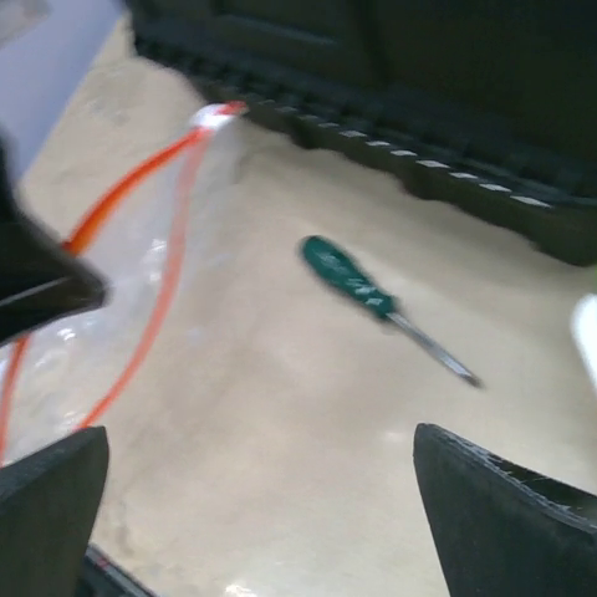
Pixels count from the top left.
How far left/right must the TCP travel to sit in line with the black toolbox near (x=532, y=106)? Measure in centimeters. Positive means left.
-11.9
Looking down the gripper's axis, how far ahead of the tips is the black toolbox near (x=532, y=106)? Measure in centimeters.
14.2
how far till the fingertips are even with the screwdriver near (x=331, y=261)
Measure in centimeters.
22.4
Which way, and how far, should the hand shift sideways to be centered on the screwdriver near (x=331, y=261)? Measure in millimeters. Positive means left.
-52
